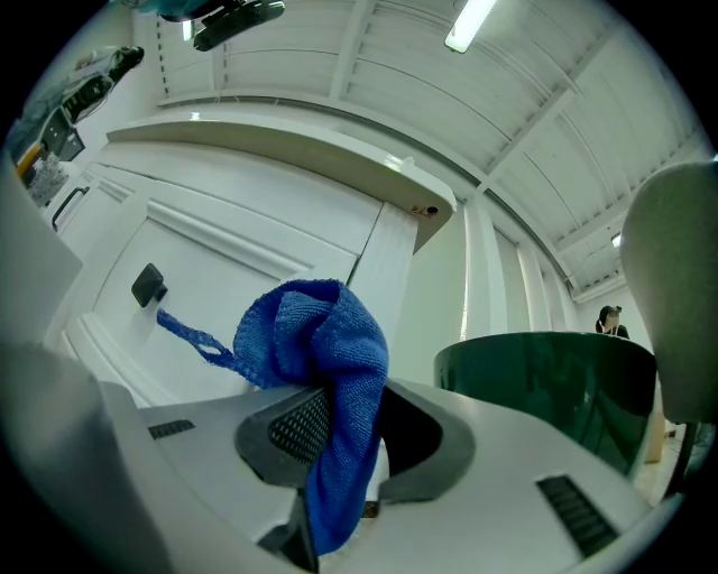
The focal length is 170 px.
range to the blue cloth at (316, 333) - 80 mm
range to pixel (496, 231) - 1892 mm
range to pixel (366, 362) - 82 mm
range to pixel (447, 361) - 412 mm
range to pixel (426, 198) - 181 mm
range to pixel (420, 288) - 1090 mm
